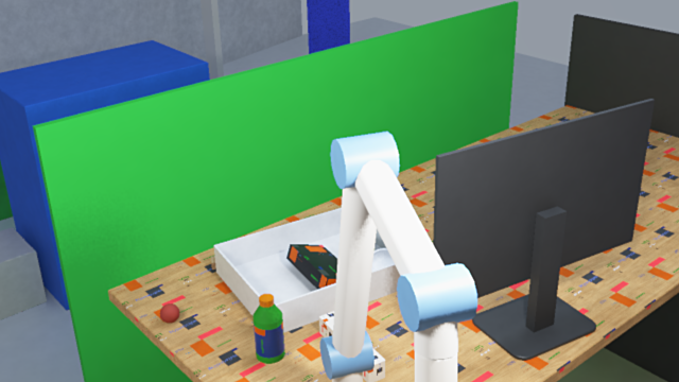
[INFO] the ball seen at x=170, y=313 to the monitor seen at x=540, y=216 straight line (m): 0.80
[INFO] the bottle seen at x=268, y=330 depth from viewpoint (m): 1.53
[INFO] deeper object, the monitor seen at x=540, y=216 vs the box seen at x=314, y=263: box
[INFO] the spot at x=545, y=230 depth from viewpoint (m): 1.52
[INFO] true distance the bottle seen at x=268, y=330 to the spot at x=227, y=224 (m): 0.84
[INFO] spatial distance the spot at x=476, y=212 to the spot at x=516, y=324 (m): 0.34
[INFO] the spot at x=516, y=324 observed depth (m): 1.66
